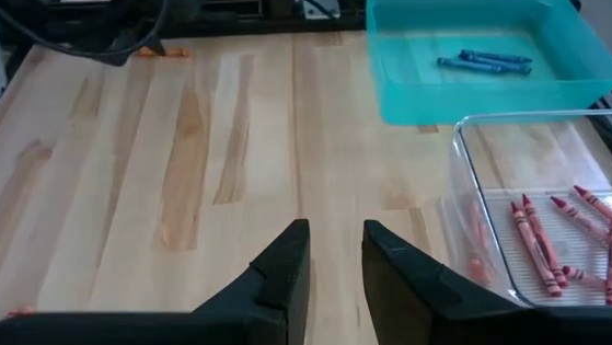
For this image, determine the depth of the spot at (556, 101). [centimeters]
~39.2 centimetres
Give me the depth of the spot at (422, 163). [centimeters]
~38.5 centimetres
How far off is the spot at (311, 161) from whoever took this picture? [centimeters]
~38.8 centimetres
